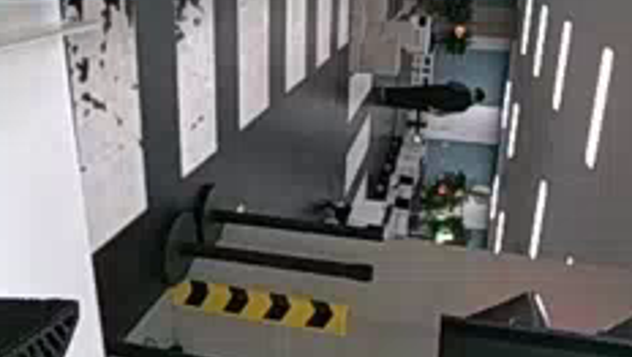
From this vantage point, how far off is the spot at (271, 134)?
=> Roughly 3.96 m from the viewpoint.
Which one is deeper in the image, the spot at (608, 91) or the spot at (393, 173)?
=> The spot at (393, 173).
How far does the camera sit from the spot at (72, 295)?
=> The spot at (72, 295) sits about 0.65 m away.
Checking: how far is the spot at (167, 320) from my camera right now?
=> It's 2.69 m away.
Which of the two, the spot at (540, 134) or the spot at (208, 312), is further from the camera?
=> I think the spot at (540, 134).
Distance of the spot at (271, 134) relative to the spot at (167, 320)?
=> That's roughly 1.61 m.
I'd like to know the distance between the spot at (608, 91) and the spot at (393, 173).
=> Estimated: 5.05 m.
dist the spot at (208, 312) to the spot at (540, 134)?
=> That's roughly 7.88 m.
